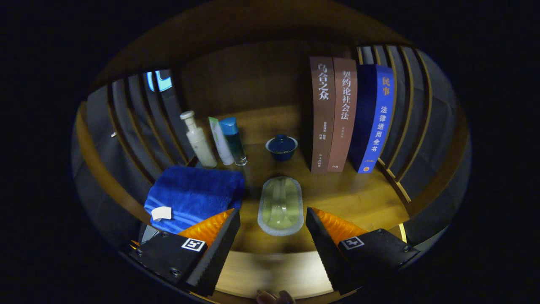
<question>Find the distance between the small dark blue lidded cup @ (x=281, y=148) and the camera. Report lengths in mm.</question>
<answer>308 millimetres</answer>
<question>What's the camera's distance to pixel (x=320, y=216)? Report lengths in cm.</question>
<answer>11.6 centimetres</answer>
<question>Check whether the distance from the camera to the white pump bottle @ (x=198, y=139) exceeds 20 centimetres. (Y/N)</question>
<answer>Y</answer>
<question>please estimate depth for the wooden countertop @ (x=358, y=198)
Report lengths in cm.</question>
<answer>21.6 centimetres</answer>
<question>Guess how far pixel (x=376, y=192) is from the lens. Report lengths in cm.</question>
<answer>21.5 centimetres</answer>
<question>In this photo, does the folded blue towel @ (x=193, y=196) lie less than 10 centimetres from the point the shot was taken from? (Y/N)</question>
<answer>N</answer>
